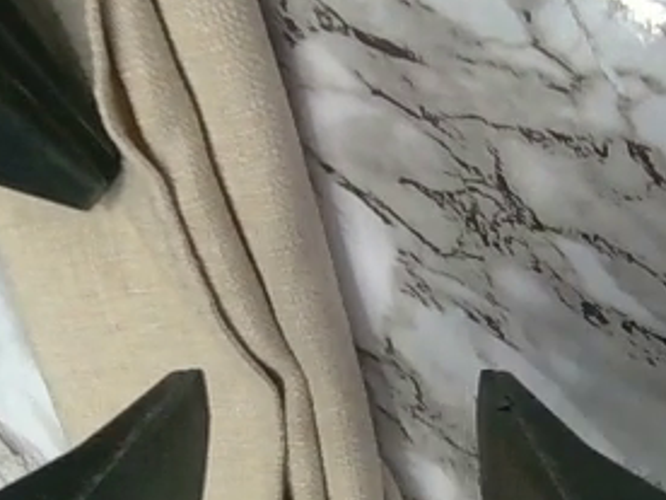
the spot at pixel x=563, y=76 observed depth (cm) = 14
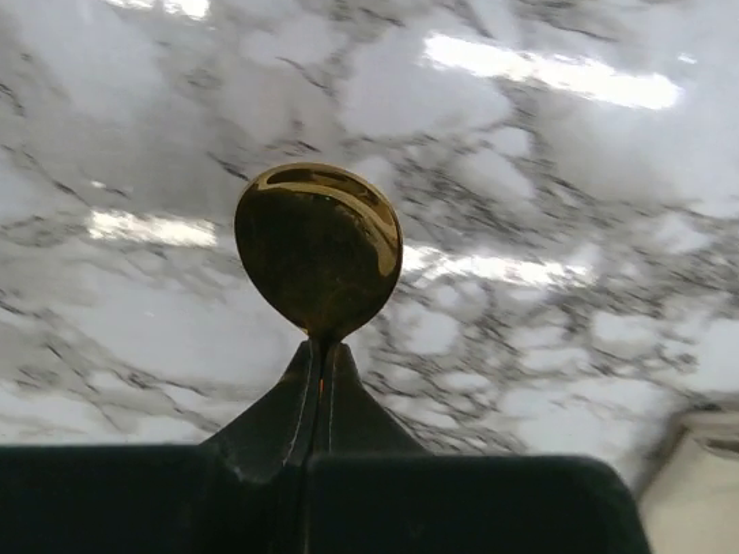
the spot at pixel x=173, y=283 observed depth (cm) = 19
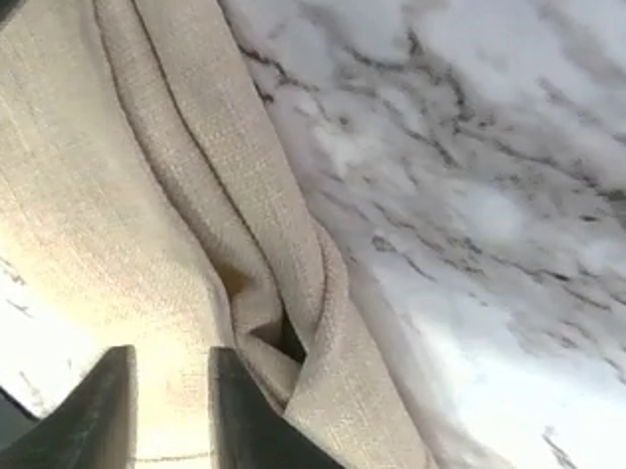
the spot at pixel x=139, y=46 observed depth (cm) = 14
